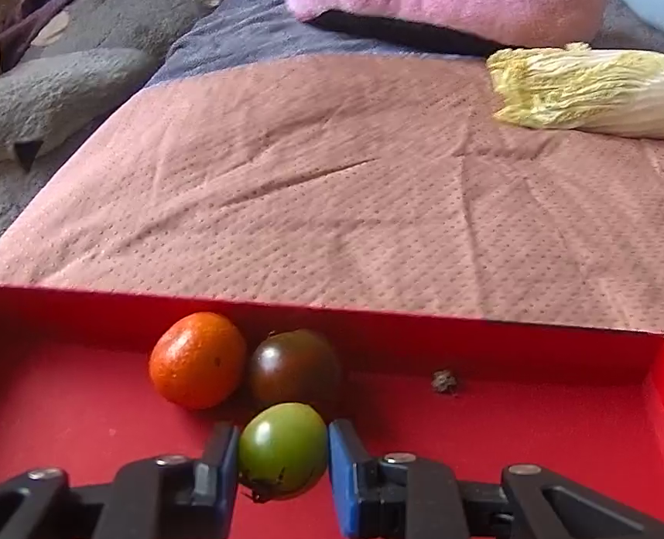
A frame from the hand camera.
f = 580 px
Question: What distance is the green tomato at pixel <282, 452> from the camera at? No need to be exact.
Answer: 13 centimeters.

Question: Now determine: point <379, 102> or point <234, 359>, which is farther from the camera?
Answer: Point <379, 102>.

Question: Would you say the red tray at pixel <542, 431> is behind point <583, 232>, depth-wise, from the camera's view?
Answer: No.

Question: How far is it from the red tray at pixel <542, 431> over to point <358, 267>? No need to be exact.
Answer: 13 centimeters.

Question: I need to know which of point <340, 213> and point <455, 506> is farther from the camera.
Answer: Point <340, 213>.

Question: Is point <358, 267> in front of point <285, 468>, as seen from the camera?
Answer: No.

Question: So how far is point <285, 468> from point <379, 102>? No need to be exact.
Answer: 38 centimeters.

